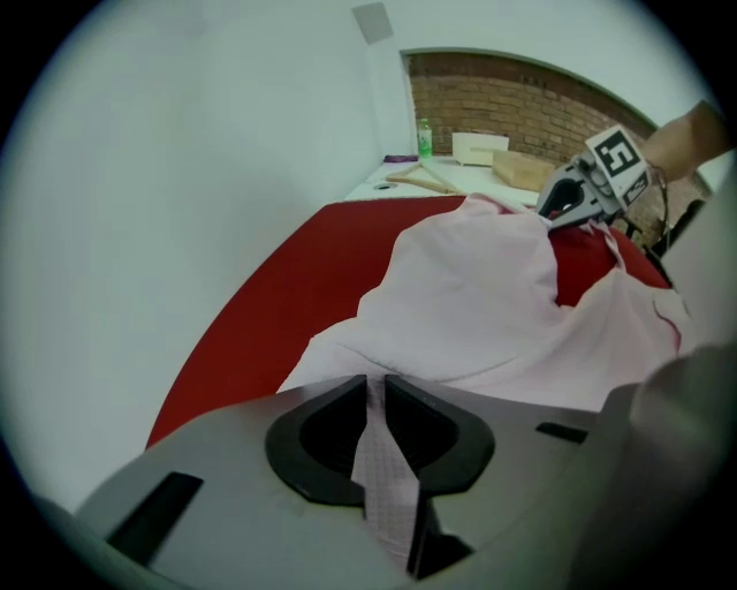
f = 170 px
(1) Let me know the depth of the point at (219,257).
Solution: 17.9 centimeters.
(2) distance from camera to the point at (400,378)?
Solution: 9.7 centimeters.
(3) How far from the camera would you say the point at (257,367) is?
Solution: 12.8 centimeters.
